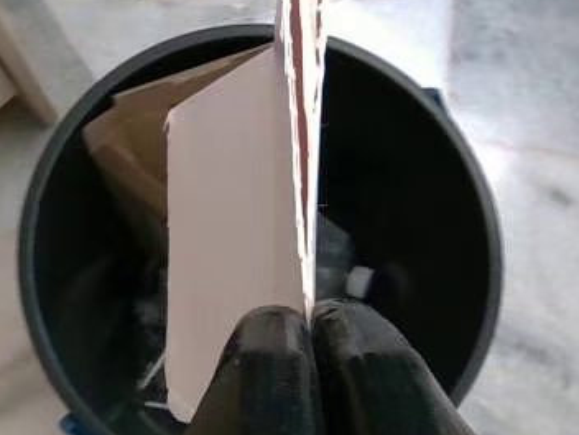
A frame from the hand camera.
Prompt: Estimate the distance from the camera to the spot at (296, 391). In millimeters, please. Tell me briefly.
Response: Approximately 66 millimetres.

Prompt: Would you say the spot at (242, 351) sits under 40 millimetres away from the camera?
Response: No.

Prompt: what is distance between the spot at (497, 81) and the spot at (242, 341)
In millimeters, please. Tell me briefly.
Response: Roughly 772 millimetres.

